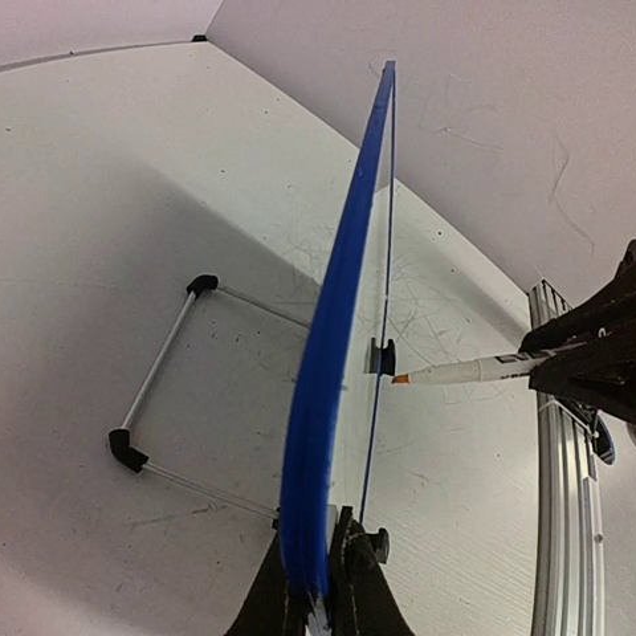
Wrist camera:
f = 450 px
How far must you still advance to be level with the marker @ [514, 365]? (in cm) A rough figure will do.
roughly 8 cm
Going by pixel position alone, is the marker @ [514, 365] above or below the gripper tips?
above
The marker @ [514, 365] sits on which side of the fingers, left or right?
right
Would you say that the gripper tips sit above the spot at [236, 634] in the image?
yes
